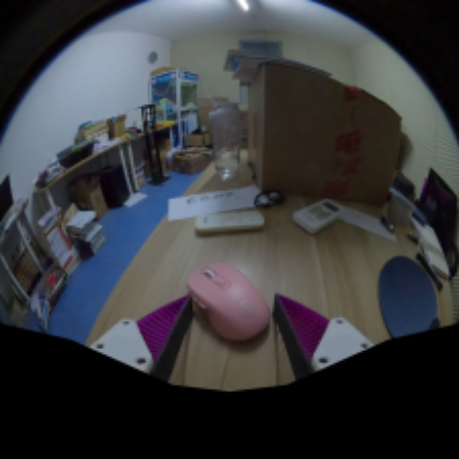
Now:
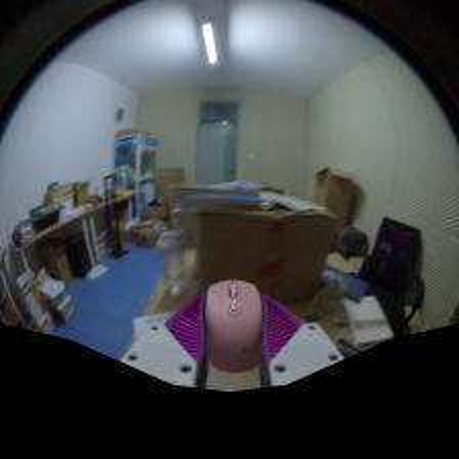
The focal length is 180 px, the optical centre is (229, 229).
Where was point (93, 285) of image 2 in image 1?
[129, 213]
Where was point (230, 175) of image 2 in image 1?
hidden
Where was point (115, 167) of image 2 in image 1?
[153, 101]
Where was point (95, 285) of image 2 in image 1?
[131, 213]
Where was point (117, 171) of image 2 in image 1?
[156, 103]
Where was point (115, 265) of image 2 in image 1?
[155, 191]
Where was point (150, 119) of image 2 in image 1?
[187, 58]
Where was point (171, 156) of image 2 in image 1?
[213, 88]
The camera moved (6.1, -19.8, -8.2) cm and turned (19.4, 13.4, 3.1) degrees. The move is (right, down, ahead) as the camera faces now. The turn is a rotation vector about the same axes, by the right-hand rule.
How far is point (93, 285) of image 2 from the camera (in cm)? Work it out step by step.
Same point in image 1: (129, 213)
Lens distortion: too large to triangulate
Depth ≈ 147.7 cm
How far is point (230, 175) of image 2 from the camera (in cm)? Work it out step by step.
Same point in image 1: hidden, so can't triangulate
Depth ≈ 366.9 cm
